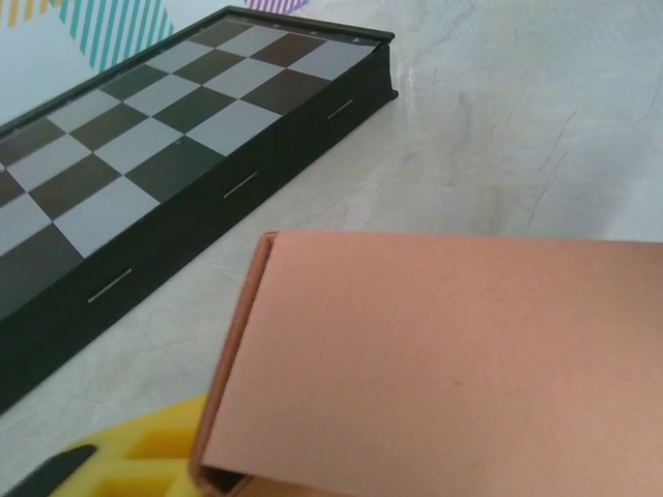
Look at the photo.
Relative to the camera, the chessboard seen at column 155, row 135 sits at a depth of 23.0 cm.
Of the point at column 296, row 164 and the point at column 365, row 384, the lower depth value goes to the point at column 365, row 384.
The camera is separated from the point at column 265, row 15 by 31.6 cm.
